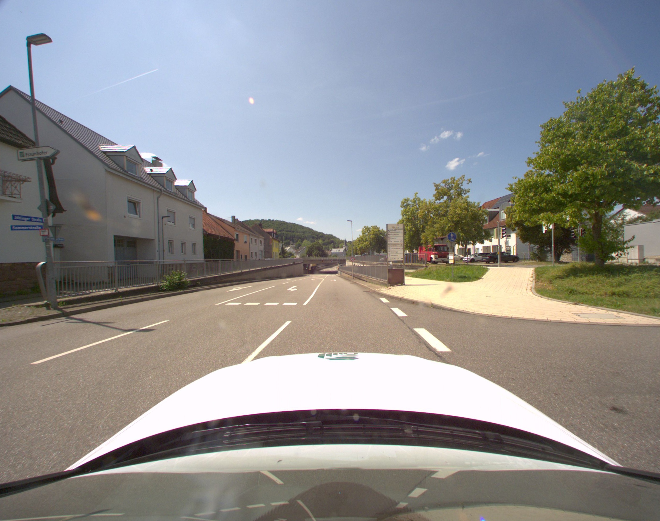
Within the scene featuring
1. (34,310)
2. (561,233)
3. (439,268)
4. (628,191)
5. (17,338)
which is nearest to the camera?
(17,338)

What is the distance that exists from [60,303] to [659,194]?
20.6 m

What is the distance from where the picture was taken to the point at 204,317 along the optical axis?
7174mm

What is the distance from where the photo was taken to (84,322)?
21.7 feet

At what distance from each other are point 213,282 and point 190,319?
13.5 m

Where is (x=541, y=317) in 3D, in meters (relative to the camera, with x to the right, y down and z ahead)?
(5.26, 1.47, 6.27)

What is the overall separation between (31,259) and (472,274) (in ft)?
78.8

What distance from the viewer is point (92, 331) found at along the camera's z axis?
18.7 ft

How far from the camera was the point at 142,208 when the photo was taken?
2001cm

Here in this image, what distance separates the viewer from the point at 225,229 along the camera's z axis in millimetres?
41202

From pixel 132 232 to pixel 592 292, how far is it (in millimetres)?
26293

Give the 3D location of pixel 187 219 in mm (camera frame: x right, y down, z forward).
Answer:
(-15870, -4236, 26565)

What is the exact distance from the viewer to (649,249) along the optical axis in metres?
20.5

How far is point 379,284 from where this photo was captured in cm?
1790

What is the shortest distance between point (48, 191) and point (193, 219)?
605 inches

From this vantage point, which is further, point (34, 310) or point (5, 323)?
point (34, 310)

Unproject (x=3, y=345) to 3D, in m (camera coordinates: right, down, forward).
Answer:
(-6.24, 1.62, 4.65)

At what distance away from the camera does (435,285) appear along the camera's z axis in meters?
13.4

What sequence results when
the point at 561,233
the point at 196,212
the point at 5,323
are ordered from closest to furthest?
the point at 5,323
the point at 561,233
the point at 196,212

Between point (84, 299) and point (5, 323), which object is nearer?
point (5, 323)

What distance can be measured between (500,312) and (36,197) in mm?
20938

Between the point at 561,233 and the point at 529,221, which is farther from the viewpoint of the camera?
the point at 561,233

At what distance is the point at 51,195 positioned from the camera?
1289 centimetres
